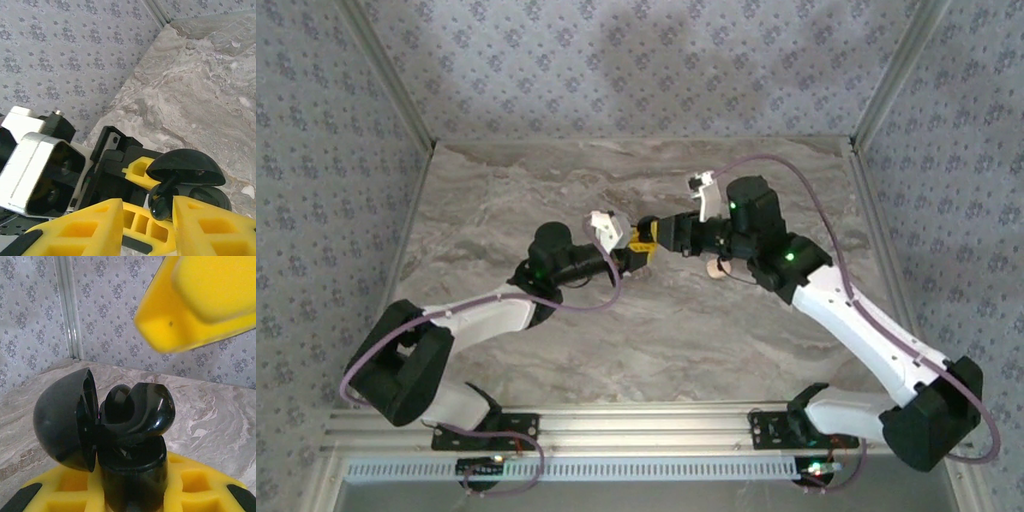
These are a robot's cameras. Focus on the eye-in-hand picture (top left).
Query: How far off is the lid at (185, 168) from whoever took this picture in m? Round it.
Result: 0.11
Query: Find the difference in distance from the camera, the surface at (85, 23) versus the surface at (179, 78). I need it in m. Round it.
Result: 0.10
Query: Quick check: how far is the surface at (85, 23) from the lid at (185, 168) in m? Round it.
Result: 0.68
